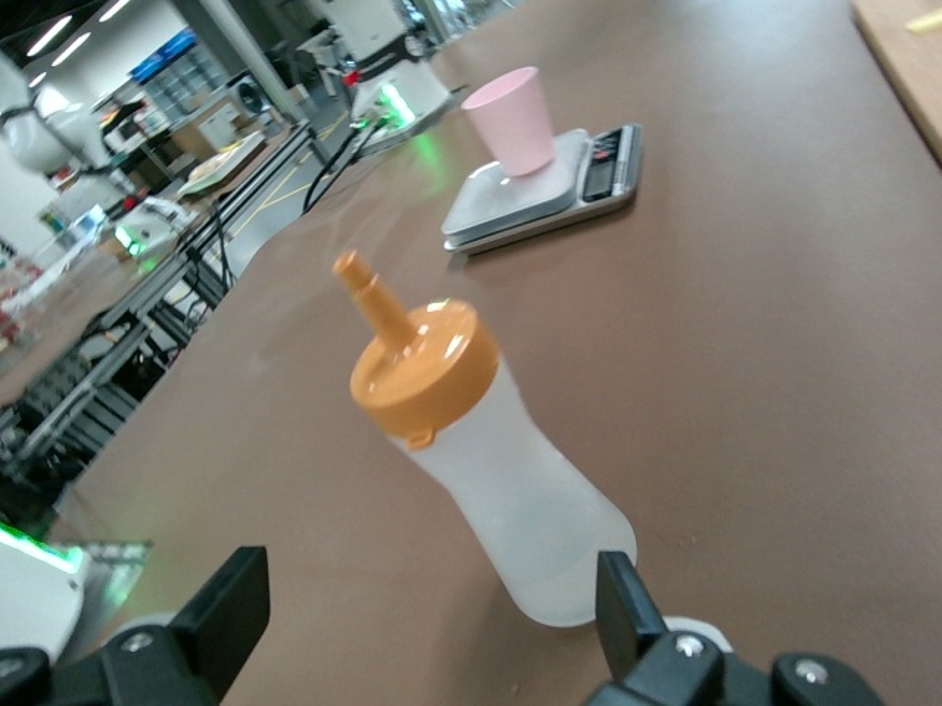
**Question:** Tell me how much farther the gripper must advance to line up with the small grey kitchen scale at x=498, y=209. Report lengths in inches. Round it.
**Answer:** 16 in forward.

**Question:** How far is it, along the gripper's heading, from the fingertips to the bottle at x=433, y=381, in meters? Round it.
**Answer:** 0.02 m.

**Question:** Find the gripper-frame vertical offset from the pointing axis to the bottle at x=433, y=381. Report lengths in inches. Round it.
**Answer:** It's 2 in up in the gripper's frame.

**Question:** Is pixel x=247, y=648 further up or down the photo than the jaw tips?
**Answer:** Pixel x=247, y=648 is further down in the photo.

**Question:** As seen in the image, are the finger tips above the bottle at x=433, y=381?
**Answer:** No.

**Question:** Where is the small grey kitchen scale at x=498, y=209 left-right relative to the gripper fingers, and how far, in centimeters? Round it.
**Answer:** Around 4 cm right.

